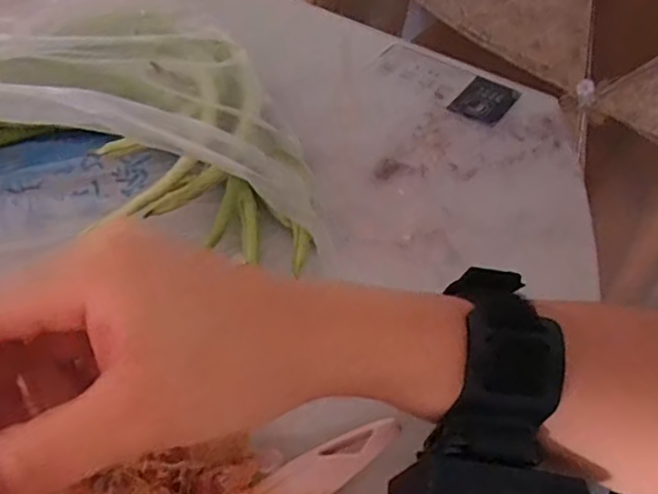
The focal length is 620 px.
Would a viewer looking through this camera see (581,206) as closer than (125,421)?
No

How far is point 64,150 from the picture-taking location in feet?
1.29

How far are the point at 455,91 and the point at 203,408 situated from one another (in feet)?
1.07

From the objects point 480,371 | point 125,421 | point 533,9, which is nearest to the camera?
point 125,421

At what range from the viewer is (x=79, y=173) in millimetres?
377

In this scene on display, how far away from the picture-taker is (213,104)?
336 millimetres

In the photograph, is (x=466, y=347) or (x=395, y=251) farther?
(x=395, y=251)

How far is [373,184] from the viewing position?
14.82 inches

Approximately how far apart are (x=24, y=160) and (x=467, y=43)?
70.3 cm

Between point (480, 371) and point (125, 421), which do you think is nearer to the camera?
point (125, 421)

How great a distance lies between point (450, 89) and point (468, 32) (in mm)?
529

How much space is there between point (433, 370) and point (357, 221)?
6.26 inches

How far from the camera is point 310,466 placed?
253 millimetres

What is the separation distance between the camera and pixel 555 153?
39.0 centimetres

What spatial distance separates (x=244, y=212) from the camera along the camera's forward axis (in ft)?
1.11

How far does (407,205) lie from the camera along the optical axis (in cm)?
36.4

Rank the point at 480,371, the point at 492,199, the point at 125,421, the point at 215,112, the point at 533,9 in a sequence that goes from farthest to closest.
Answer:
1. the point at 533,9
2. the point at 492,199
3. the point at 215,112
4. the point at 480,371
5. the point at 125,421

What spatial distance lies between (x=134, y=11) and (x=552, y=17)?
68.7 centimetres

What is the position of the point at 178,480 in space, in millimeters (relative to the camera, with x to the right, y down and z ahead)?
(-59, 92, 250)

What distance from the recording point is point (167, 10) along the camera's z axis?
0.39 metres

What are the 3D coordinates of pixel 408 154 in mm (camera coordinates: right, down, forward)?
(52, -59, 394)

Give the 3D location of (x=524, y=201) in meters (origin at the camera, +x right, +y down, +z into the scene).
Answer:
(0.119, -0.028, 0.367)

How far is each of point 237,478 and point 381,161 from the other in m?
0.21
